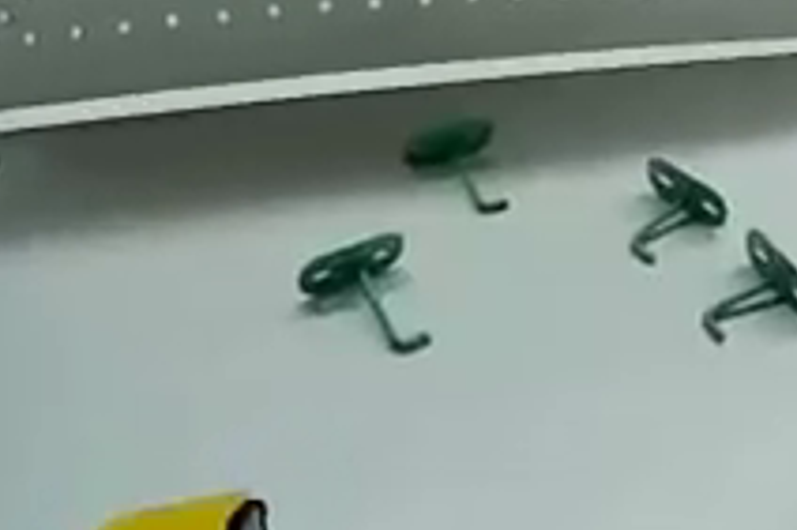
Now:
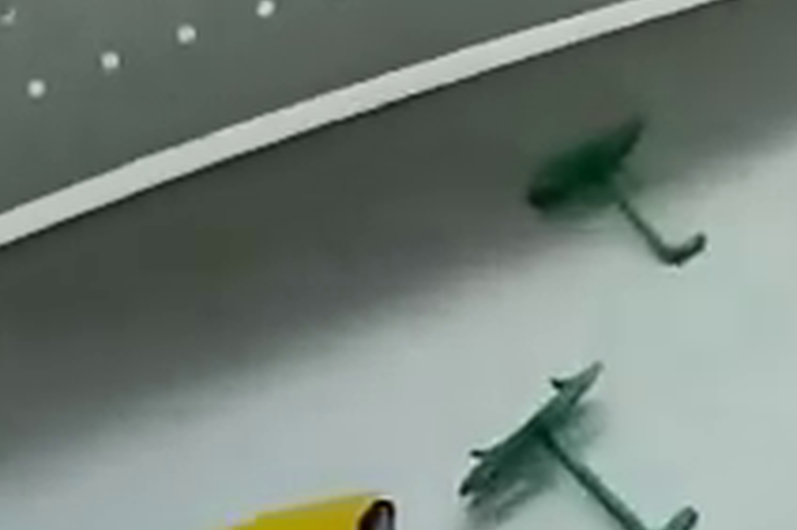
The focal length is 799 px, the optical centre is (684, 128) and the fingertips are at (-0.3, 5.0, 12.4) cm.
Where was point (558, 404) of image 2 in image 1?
[371, 253]
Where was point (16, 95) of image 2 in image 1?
[110, 28]
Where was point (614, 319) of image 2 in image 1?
[430, 235]
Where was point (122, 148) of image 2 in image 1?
[165, 79]
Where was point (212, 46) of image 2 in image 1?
[237, 28]
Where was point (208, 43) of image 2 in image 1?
[235, 25]
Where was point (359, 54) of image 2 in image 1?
[331, 54]
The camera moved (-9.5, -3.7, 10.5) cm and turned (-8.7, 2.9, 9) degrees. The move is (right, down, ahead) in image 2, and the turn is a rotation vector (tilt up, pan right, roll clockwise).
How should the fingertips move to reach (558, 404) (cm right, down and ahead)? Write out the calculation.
Match in image 1: (371, 253)
Lens distortion: significant, but it mostly cancels in the depth
Corrected for the turn = (371, 253) rotated by (8.7, -2.9, -9) degrees = (343, 183)
Parallax in y = 183 - 404 = -221 px
Pixels from centre = 183 - 128 = 55 px
Depth = (focal length * move down - pixels from centre * move ahead) / parallax = (799 * (-3.7) - 55 * 10.5) / (-221) = (-2956.3 - 577.5) / (-221) = -3533.8 / (-221) = 16.0 cm
Right of the camera: about -2.7 cm
Down from the camera: about 5.8 cm
Offset = (right, down, depth) - fingertips = (-2.7, 5.8, 16.0) - (-0.3, 5.0, 12.4) = (-2.4, 0.8, 3.6) cm
Would the fingertips close on that exact spot? no
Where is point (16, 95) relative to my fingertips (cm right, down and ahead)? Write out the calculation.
Match in image 1: (110, 28)
Lens distortion: too large to triangulate
Depth by eye: about 17.1 cm
Right of the camera: about -19.4 cm
Down from the camera: about -0.9 cm
Offset = (right, down, depth) - fingertips = (-19.4, -0.9, 17.1) - (-0.3, 5.0, 12.4) = (-19.1, -5.9, 4.7) cm
Would the fingertips close on that exact spot? no
